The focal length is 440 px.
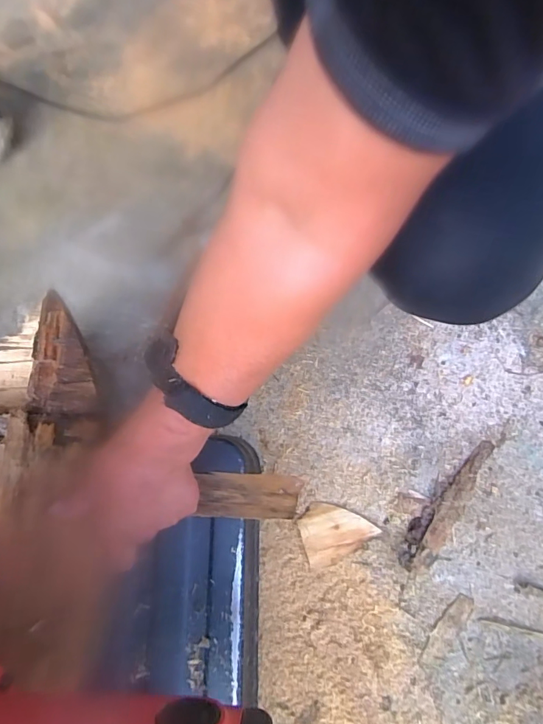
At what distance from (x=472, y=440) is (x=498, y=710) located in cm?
25.1

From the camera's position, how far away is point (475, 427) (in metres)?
0.498

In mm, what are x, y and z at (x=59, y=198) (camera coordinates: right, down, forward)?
(-287, -222, 594)

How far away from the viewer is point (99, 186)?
1.960ft

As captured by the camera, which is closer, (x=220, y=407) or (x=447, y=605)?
(x=220, y=407)

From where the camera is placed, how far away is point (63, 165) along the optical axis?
597mm

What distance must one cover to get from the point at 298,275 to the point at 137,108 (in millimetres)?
567

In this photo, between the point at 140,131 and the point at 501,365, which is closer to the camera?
the point at 501,365

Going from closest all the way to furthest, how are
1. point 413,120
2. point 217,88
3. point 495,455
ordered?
point 413,120, point 495,455, point 217,88

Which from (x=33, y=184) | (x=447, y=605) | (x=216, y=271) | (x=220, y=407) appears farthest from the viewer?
(x=33, y=184)

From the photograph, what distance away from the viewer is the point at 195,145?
62.4 centimetres

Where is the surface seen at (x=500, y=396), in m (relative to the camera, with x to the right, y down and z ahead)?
(0.267, 0.040, 0.512)

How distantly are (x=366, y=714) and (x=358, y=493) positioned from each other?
0.197 m

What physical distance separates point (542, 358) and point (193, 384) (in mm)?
455

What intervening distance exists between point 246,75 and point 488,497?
2.141ft

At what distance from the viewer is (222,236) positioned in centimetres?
24.3

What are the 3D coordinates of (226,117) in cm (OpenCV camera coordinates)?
(-6.5, -35.6, 63.6)

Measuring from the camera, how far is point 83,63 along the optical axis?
2.146 ft

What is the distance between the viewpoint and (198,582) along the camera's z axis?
0.392m

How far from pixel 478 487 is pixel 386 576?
138 mm

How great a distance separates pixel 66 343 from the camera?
478mm

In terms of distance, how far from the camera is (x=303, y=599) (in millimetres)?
444

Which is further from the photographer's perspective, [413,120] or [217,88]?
[217,88]
